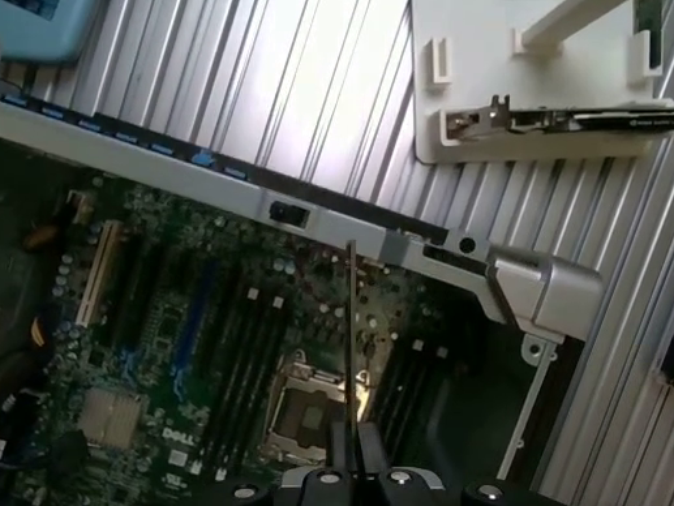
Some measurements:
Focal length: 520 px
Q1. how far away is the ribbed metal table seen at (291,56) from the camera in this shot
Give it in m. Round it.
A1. 0.42 m

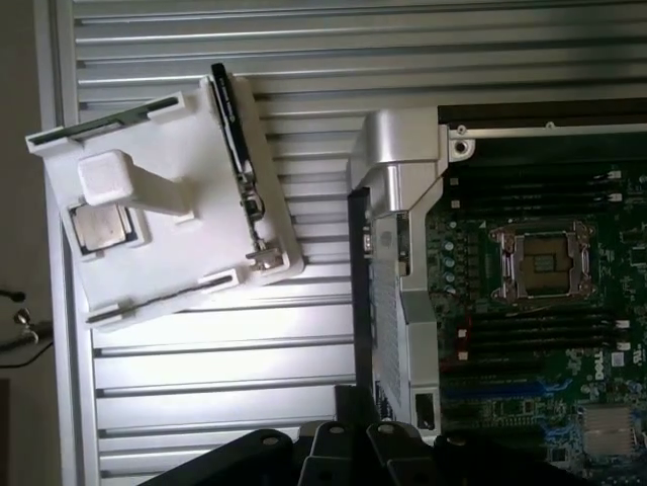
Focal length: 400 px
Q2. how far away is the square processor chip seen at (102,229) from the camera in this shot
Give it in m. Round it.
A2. 0.36 m

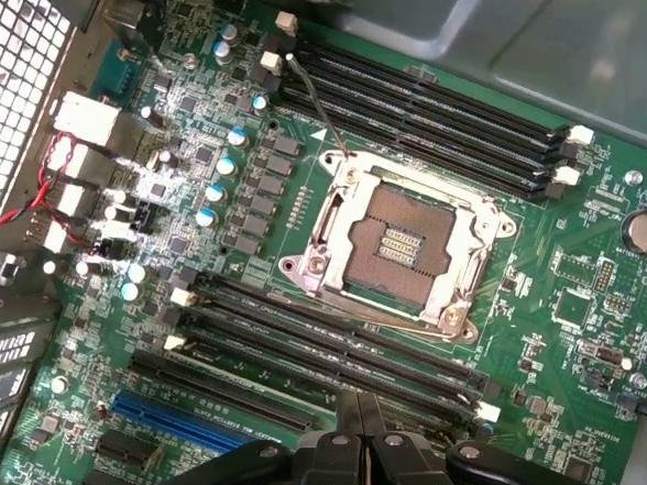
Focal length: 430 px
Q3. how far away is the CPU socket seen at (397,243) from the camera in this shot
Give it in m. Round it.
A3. 0.21 m

